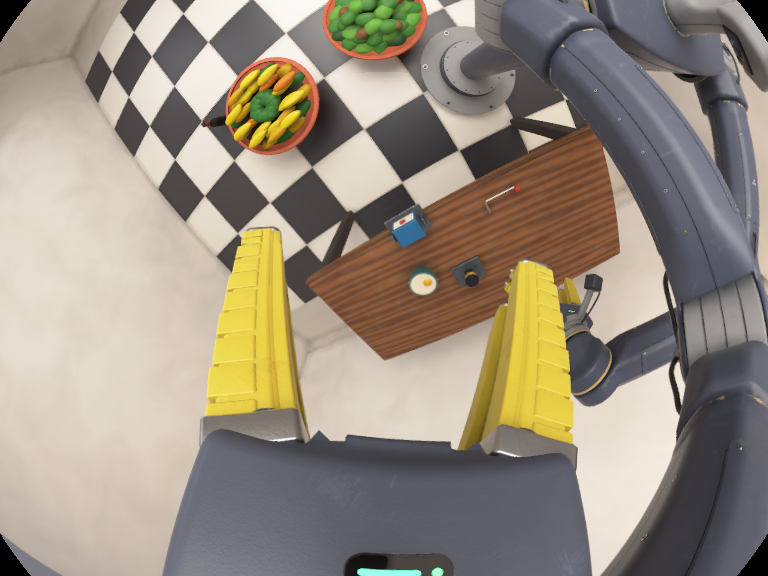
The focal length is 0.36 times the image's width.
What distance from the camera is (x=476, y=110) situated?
1.247 meters

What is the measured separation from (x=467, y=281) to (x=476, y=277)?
3.7cm

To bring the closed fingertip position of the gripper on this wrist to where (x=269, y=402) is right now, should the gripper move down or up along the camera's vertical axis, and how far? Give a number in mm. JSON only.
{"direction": "down", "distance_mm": 35}

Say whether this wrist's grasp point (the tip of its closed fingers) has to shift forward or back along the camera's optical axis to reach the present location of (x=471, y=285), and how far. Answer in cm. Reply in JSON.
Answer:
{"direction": "forward", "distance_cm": 83.9}

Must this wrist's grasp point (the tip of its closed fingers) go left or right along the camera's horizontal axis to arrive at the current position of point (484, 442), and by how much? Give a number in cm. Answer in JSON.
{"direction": "right", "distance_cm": 1.9}

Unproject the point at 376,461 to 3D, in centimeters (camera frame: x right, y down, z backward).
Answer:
(-0.2, 3.5, -4.8)

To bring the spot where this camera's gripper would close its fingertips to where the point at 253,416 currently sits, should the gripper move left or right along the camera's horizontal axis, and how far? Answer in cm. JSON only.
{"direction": "left", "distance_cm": 3.7}

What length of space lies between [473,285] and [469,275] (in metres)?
0.044

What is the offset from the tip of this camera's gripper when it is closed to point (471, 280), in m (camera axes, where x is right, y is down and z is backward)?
(0.313, -0.020, -0.826)

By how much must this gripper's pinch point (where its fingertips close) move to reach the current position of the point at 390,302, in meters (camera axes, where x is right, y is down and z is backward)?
(0.020, 0.068, -1.007)

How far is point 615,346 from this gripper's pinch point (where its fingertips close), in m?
0.378

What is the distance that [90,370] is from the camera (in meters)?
0.811

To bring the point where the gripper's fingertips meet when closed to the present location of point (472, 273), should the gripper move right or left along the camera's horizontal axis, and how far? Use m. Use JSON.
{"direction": "right", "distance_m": 0.322}

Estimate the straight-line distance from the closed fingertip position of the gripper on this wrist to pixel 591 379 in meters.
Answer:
0.329

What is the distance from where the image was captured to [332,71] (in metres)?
1.189

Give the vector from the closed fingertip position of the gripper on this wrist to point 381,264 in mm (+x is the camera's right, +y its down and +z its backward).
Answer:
(-17, -82, -896)

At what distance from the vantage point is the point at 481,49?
0.699 meters

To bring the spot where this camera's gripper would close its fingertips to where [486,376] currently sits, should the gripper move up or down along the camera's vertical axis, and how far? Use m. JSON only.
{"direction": "down", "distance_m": 0.045}

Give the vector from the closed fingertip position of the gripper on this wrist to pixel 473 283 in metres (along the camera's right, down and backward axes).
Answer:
(0.324, -0.009, -0.833)
